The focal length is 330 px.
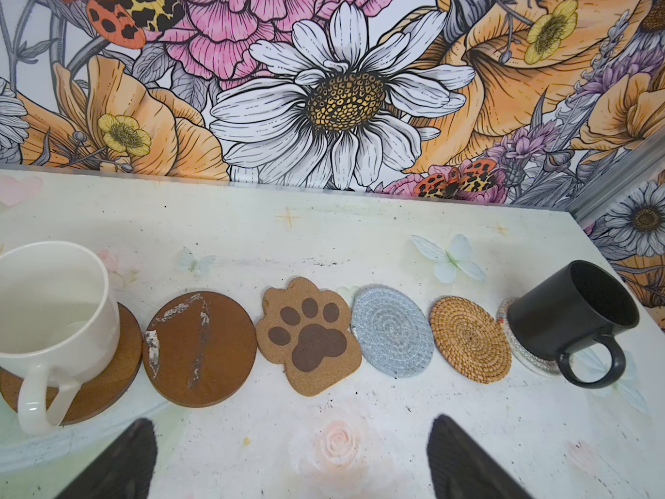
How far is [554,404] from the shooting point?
42.5cm

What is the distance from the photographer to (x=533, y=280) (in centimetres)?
55.1

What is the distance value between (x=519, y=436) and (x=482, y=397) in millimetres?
48

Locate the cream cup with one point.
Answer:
(42, 304)

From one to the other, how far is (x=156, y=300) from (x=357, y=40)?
1.156ft

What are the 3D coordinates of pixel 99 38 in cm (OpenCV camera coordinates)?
(-24.2, -20.5, 31.3)

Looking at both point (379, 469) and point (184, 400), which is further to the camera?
point (379, 469)

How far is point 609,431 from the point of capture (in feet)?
1.41

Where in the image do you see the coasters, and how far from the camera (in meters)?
(309, 337), 0.359 meters

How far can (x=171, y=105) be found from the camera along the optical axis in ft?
1.25

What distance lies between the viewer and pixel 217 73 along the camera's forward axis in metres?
0.37

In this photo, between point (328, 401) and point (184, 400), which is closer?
point (184, 400)

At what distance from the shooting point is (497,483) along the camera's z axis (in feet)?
0.24

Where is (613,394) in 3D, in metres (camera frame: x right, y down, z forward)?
(0.356, 0.174, 0.466)

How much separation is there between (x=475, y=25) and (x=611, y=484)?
0.50 m

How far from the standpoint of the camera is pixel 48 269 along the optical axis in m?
0.22

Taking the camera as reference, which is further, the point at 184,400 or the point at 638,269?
the point at 638,269

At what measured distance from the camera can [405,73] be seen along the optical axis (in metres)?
0.43

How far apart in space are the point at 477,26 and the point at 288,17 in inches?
8.74
